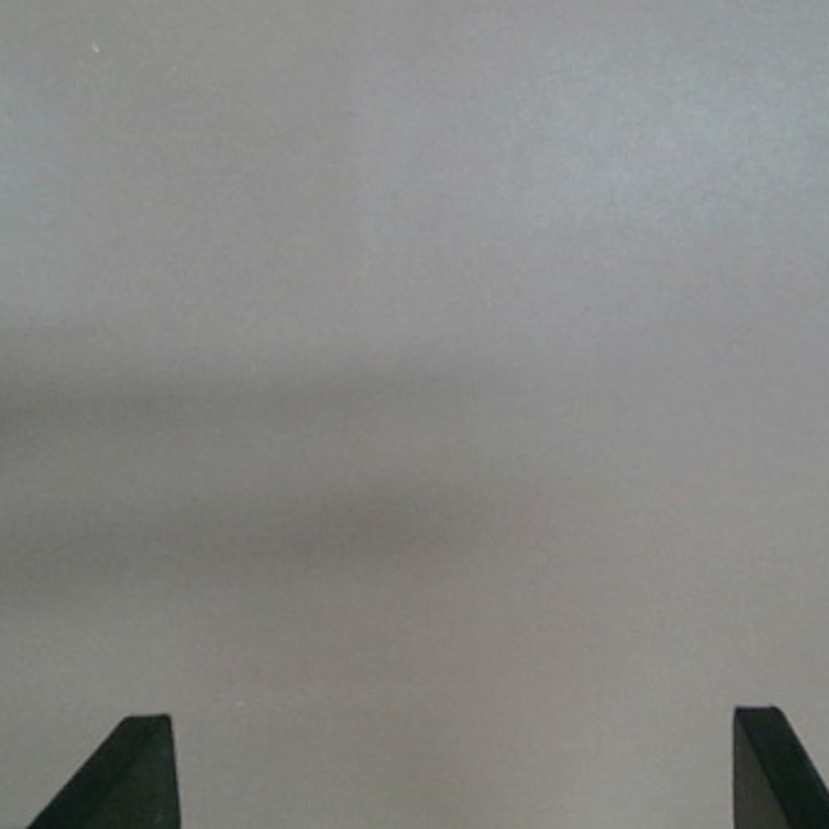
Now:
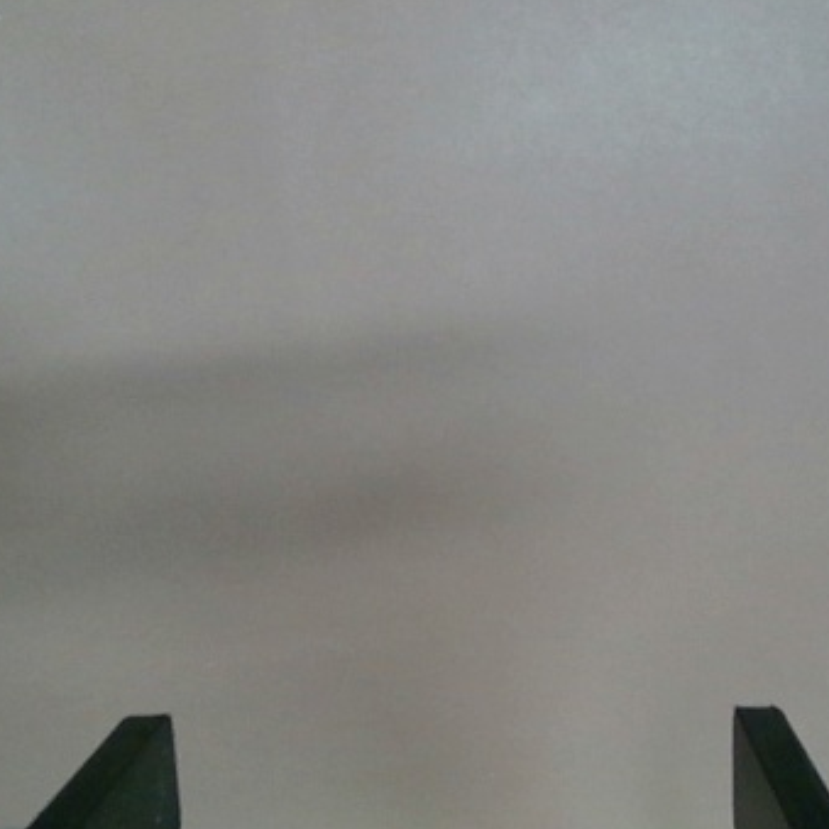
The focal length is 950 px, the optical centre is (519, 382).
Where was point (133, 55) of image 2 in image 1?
[224, 94]
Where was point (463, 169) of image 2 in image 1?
[536, 230]
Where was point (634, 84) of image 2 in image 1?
[709, 161]
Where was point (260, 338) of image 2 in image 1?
[321, 379]
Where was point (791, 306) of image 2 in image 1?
out of view
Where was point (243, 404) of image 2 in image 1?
[297, 444]
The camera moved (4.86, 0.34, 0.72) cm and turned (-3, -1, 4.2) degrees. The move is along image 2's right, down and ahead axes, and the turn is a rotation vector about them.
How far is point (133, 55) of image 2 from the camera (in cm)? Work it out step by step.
In image 1: (224, 94)
Lens distortion: small
Corrected for the turn = (224, 94) rotated by (3, 1, -4.2) degrees = (215, 63)
Shift in x = 215 − 133 = 82 px
Pixels from centre = 215 − 519 = -304 px
Depth = (focal length × move right − pixels from centre × move ahead) ÷ shift = (950 × 4.86 − (-304) × 0.72) ÷ 82 = (4617 − (-218.88)) ÷ 82 = 4835.88 ÷ 82 = 59.0 cm
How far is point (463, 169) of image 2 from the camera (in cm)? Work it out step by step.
In image 1: (536, 230)
Lens distortion: small
Corrected for the turn = (536, 230) rotated by (3, 1, -4.2) degrees = (540, 177)
Shift in x = 540 − 463 = 77 px
Pixels from centre = 540 − 519 = 21 px
Depth = (focal length × move right − pixels from centre × move ahead) ÷ shift = (950 × 4.86 − 21 × 0.72) ÷ 77 = (4617 − 15.12) ÷ 77 = 4601.88 ÷ 77 = 59.8 cm
